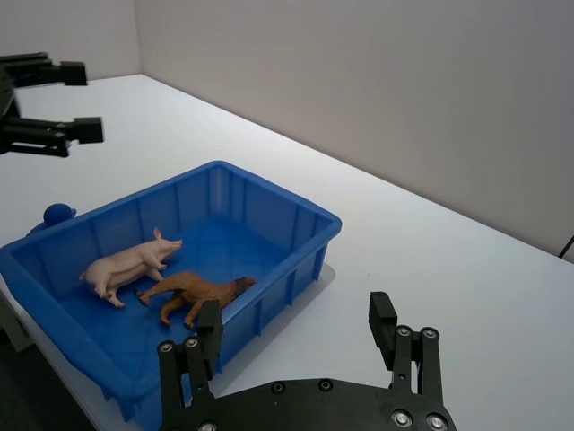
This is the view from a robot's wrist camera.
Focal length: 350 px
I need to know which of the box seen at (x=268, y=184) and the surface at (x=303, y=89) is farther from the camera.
surface at (x=303, y=89)

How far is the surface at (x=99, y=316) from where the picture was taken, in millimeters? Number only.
310

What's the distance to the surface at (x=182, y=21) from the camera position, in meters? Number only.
0.749

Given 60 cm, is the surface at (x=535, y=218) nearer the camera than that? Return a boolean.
True

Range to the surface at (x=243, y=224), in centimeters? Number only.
43.4

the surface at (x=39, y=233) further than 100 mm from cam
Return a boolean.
True

